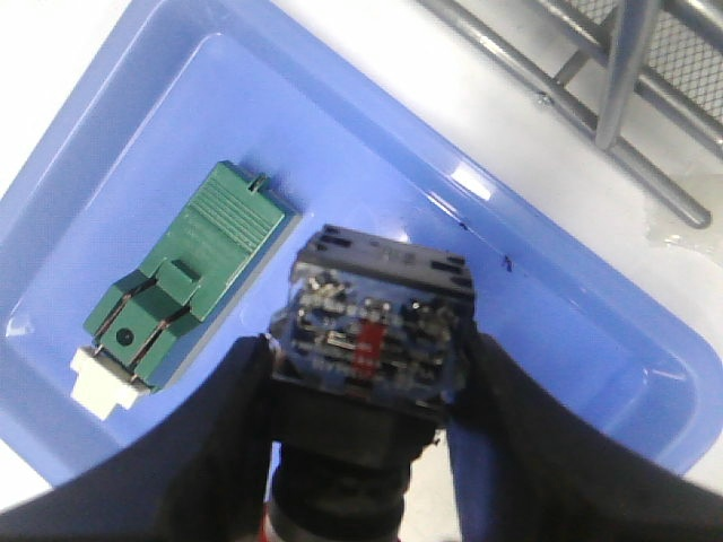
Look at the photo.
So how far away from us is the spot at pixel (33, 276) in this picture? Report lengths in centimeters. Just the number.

31.1

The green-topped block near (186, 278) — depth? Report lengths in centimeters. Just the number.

26.4

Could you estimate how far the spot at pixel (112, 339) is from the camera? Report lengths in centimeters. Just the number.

25.9

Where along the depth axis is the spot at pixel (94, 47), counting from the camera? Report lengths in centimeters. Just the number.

30.2

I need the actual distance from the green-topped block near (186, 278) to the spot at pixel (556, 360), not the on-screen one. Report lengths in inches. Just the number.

7.2

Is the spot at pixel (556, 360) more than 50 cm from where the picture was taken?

No.

